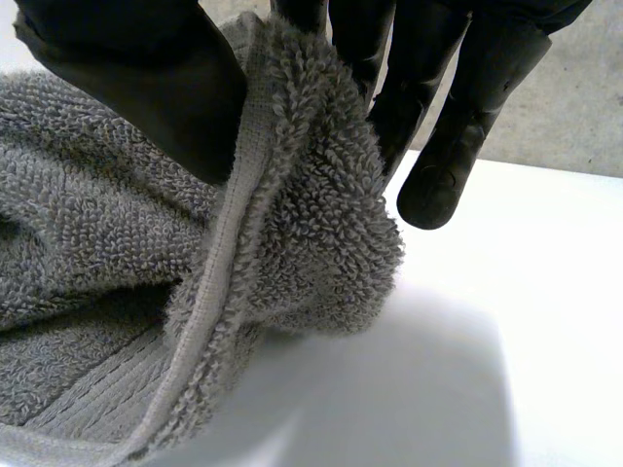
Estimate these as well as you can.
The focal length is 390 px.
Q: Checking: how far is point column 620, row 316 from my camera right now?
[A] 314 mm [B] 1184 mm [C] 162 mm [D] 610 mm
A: [A] 314 mm
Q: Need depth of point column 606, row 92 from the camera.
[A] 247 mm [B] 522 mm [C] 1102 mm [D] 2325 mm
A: [B] 522 mm
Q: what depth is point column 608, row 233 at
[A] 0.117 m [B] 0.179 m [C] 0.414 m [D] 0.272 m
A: [C] 0.414 m
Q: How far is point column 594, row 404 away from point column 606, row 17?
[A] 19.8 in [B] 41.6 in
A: [A] 19.8 in
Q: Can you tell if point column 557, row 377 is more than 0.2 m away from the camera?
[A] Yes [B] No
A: [A] Yes
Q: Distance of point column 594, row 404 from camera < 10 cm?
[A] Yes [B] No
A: [B] No
